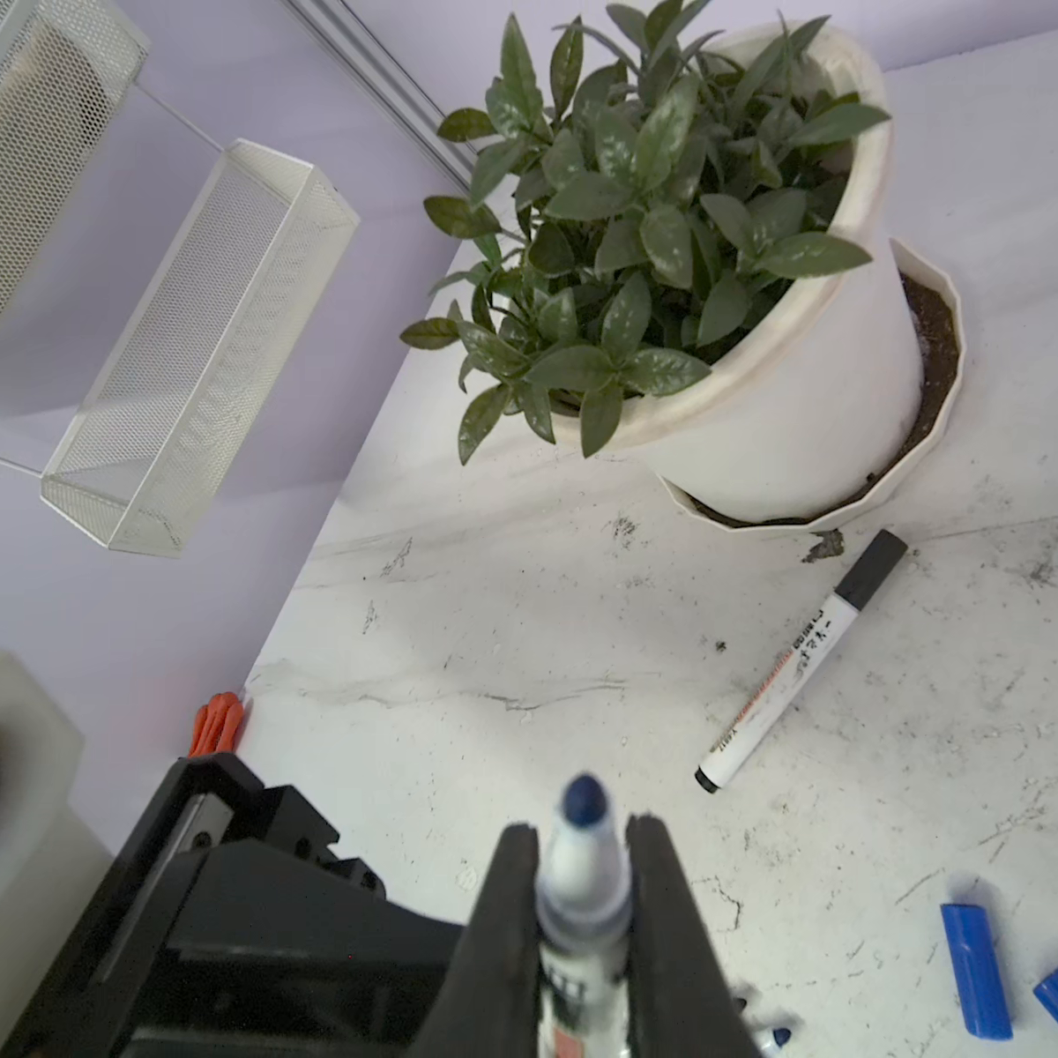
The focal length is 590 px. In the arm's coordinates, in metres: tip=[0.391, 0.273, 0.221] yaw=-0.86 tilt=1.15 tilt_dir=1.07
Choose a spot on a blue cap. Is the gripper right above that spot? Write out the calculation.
Blue cap: at (961, 916)
Spot straight below the gripper: (571, 851)
Error right in the picture ≈ 0.021 m
Error up in the picture ≈ -0.010 m
Picture right, in the arm's axes = (cos(yaw), sin(yaw)) = (cos(-0.86), sin(-0.86)) = (0.652, -0.758)
Picture up, in the arm's axes = (-sin(yaw), cos(yaw)) = (0.758, 0.652)
Move = error right × picture right + error up × picture up = 0.021 × (0.652, -0.758) + (-0.010) × (0.758, 0.652) = (0.006, -0.022) m
New position = tip + move = (0.391, 0.273) + (0.006, -0.022) = (0.397, 0.251) m
Distance to move = √(0.006² + (-0.022)²) = 0.023 m
Lined up (within 0.02 m)? 0.023 ≥ 0.02, so no
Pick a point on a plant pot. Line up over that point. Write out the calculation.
Plant pot: at (773, 438)
Spot straight below the gripper: (571, 851)
Error right in the picture ≈ 0.016 m
Error up in the picture ≈ 0.135 m
Picture right, in the arm's axes = (cos(yaw), sin(yaw)) = (cos(-0.86), sin(-0.86)) = (0.652, -0.758)
Picture up, in the arm's axes = (-sin(yaw), cos(yaw)) = (0.758, 0.652)
Move = error right × picture right + error up × picture up = 0.016 × (0.652, -0.758) + 0.135 × (0.758, 0.652) = (0.113, 0.076) m
New position = tip + move = (0.391, 0.273) + (0.113, 0.076) = (0.504, 0.349) m
Distance to move = √(0.113² + 0.076²) = 0.136 m
Lined up before the move (within 0.02 m)? 0.136 ≥ 0.02, so no
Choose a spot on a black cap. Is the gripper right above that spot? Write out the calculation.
Black cap: at (884, 553)
Spot straight below the gripper: (571, 851)
Error right in the picture ≈ 0.032 m
Error up in the picture ≈ 0.115 m
Picture right, in the arm's axes = (cos(yaw), sin(yaw)) = (cos(-0.86), sin(-0.86)) = (0.652, -0.758)
Picture up, in the arm's axes = (-sin(yaw), cos(yaw)) = (0.758, 0.652)
Move = error right × picture right + error up × picture up = 0.032 × (0.652, -0.758) + 0.115 × (0.758, 0.652) = (0.108, 0.051) m
New position = tip + move = (0.391, 0.273) + (0.108, 0.051) = (0.499, 0.324) m
Distance to move = √(0.108² + 0.051²) = 0.119 m
Lined up (within 0.02 m)? 0.119 ≥ 0.02, so no
